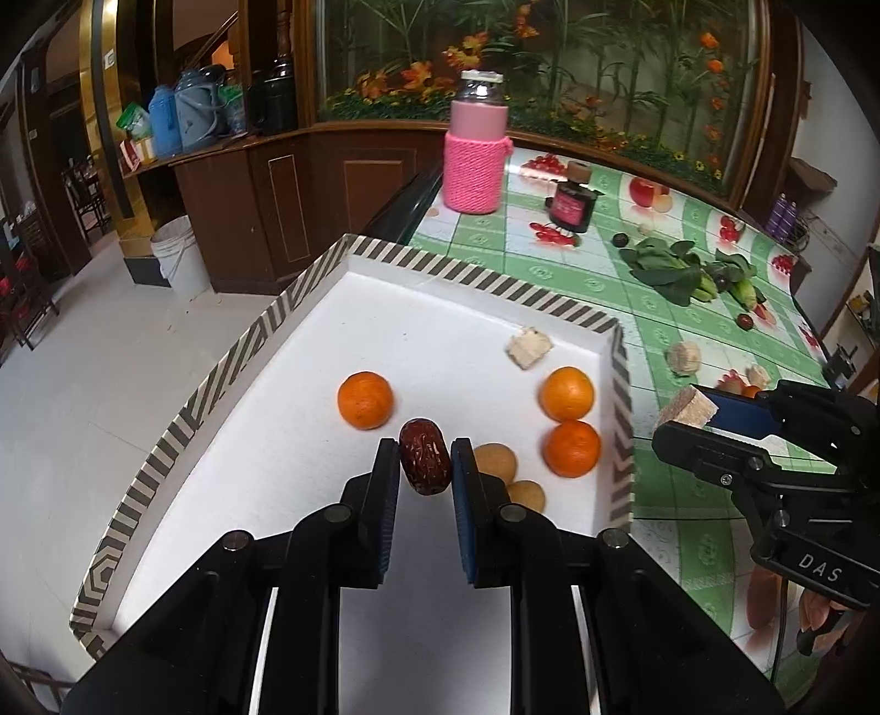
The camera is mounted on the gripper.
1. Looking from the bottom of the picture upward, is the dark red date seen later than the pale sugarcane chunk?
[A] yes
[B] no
[B] no
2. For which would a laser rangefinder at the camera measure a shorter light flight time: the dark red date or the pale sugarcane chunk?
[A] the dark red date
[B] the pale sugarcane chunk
[A] the dark red date
